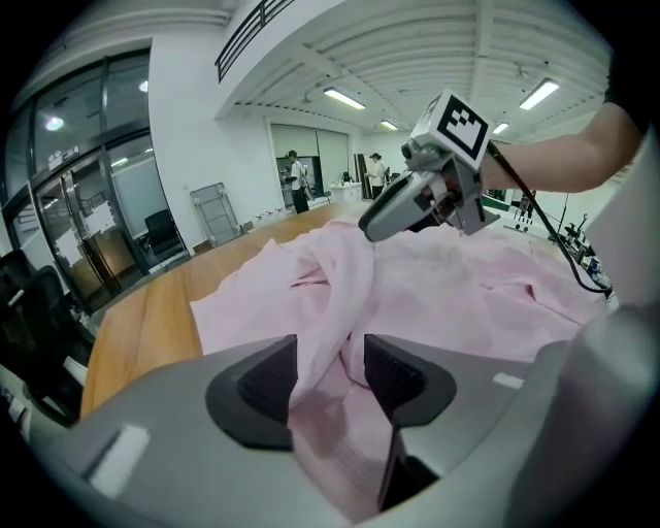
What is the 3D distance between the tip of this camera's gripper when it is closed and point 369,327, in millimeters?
65

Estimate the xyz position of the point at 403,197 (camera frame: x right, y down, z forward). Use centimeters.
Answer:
(8.2, -6.9, 15.3)

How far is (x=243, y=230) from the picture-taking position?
310.6cm

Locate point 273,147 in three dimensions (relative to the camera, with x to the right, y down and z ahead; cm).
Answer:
(-125.9, -261.8, 303.2)

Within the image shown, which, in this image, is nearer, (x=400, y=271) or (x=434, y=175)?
(x=434, y=175)

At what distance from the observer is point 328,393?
10.8 centimetres

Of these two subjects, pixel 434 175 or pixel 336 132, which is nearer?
pixel 434 175

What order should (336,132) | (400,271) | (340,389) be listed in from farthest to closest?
(336,132) > (400,271) > (340,389)

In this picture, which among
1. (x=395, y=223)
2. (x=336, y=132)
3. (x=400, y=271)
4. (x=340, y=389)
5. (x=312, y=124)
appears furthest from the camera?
(x=336, y=132)

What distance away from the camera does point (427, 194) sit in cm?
14.7

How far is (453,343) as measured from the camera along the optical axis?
12.4 cm

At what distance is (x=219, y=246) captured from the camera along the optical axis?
411 millimetres

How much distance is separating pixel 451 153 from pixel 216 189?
340.5cm

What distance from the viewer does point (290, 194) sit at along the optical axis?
387.9 cm

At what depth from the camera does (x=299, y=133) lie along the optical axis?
11.630 ft

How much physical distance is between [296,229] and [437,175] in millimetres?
386

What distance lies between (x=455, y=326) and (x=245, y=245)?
46.2 centimetres

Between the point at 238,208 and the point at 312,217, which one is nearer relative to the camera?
the point at 312,217

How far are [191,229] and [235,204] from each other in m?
0.99

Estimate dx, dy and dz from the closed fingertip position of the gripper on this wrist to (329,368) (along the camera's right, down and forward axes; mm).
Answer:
(-7, 47, 18)

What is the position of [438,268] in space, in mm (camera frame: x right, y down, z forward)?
(184, 13, 228)

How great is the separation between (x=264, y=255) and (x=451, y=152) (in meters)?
0.32

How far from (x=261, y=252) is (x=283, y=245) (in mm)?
70

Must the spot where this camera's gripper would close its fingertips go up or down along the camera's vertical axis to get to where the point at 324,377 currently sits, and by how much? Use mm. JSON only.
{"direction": "down", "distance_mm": 52}

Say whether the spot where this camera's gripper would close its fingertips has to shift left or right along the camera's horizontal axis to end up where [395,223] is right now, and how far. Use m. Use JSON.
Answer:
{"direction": "right", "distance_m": 0.068}

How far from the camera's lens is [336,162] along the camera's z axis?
4955 millimetres

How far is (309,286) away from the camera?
0.22 meters
